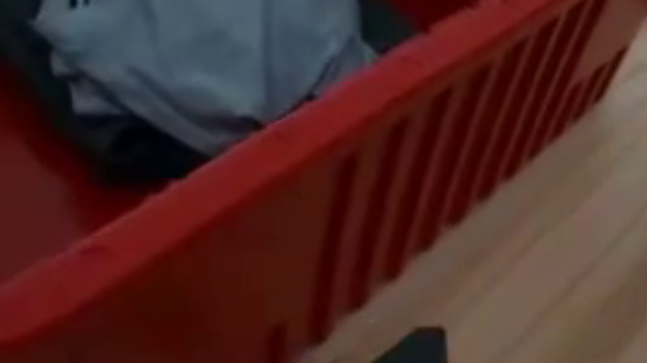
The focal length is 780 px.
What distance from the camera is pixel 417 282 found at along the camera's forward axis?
0.471 metres

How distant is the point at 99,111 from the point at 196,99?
2.50 inches

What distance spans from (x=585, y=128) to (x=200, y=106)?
302mm

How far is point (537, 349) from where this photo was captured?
432mm

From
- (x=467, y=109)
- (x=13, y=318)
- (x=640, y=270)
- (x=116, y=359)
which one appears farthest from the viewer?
(x=640, y=270)

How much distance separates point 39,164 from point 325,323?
0.667 feet

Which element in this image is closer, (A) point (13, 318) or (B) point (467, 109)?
(A) point (13, 318)

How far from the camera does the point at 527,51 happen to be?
15.11 inches

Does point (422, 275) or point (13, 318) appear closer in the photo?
point (13, 318)

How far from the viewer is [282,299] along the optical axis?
0.349m

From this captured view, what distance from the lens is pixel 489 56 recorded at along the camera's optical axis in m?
0.318

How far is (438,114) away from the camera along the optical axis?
0.347m

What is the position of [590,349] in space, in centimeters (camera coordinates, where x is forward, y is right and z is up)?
(43.2, 15.5, -9.8)

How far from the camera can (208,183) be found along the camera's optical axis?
0.243m

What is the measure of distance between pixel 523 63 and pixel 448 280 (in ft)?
0.487

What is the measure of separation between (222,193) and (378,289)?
0.237 m

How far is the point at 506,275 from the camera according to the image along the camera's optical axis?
476 millimetres

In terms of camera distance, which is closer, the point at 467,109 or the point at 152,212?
the point at 152,212

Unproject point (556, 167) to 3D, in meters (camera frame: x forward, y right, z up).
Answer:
(0.558, 0.171, 0.012)

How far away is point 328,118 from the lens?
0.879 feet

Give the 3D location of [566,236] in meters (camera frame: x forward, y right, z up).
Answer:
(0.503, 0.162, -0.036)

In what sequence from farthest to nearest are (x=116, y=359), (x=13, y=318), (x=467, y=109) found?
1. (x=467, y=109)
2. (x=116, y=359)
3. (x=13, y=318)

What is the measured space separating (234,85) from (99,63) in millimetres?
72
